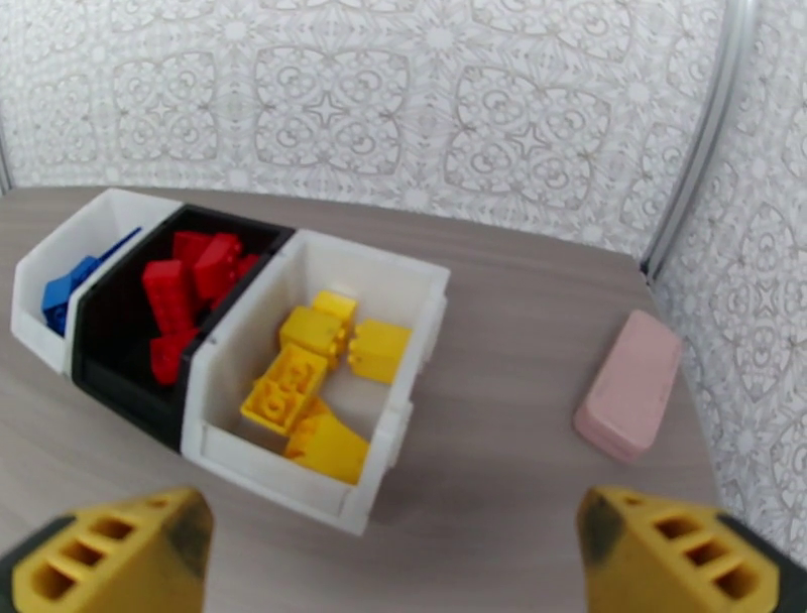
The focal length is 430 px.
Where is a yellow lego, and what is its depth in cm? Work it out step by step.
Position in the image: (376, 348)
Edges: (368, 377), (384, 323)
Size in the image = sqrt((384 - 368)**2 + (377 - 323)**2) = 56 px
Real size ~ 4.2 cm
Distance = focal length * real size / size in the image = 430 * 4.2 / 56 = 32.2 cm
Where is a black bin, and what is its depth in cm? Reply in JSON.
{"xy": [116, 327], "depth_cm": 27.4}
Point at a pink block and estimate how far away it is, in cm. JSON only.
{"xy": [620, 413], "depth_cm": 28.3}
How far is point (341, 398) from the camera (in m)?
0.30
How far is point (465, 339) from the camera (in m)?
0.36
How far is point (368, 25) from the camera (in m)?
0.38
